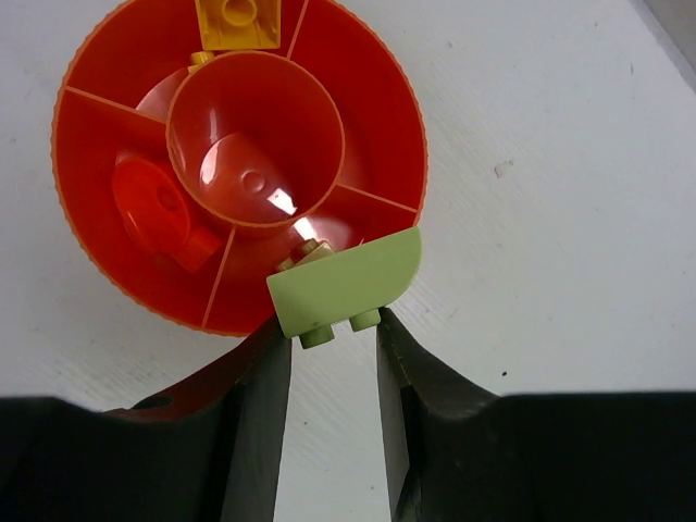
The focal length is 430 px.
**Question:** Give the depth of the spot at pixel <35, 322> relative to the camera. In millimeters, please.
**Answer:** ~237 millimeters

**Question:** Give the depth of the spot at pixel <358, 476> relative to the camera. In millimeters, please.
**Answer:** ~283 millimeters

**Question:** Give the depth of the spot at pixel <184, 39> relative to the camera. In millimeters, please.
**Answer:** ~193 millimeters

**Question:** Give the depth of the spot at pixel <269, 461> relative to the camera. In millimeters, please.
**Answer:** ~108 millimeters

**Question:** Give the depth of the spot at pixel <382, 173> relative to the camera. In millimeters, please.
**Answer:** ~216 millimeters

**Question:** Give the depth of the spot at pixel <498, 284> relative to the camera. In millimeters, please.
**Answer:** ~306 millimeters

